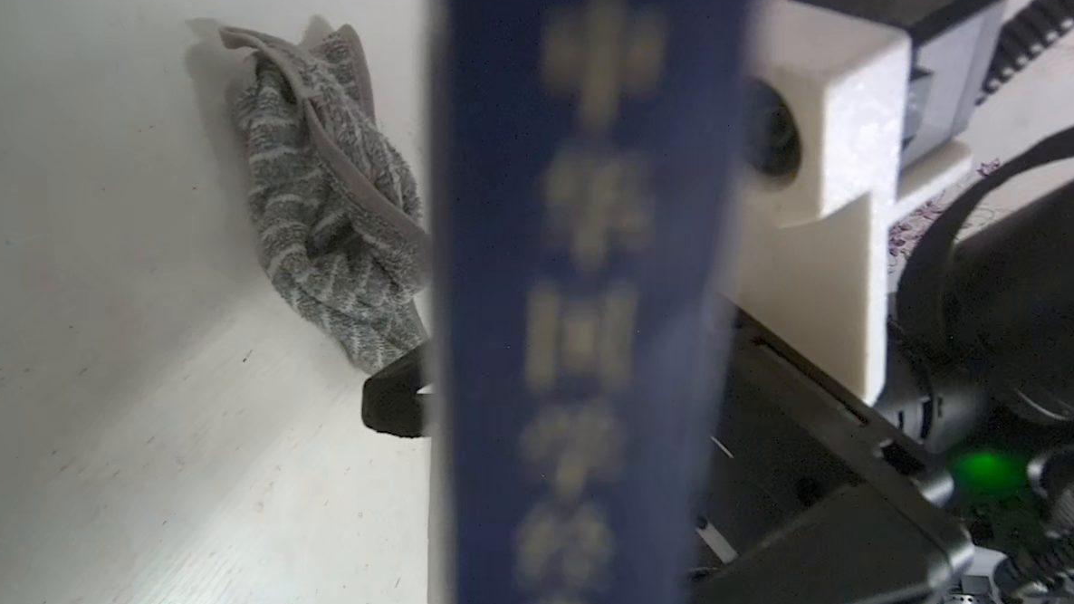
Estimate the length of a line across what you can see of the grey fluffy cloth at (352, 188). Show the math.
Real size ~ 7.6 cm
Edge pixels: (249, 210), (413, 176)
Size in pixels = sqrt((413 - 249)**2 + (210 - 176)**2) = 167 px
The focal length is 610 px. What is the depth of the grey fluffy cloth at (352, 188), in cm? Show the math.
Depth = focal length * real size / size in pixels = 610 * 7.6 / 167 = 27.8 cm
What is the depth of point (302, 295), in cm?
28.4
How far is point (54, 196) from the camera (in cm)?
20.7
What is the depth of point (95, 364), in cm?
20.8
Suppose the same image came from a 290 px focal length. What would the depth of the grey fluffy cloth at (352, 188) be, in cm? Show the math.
Depth = focal length * real size / size in pixels = 290 * 7.6 / 167 = 13.2 cm
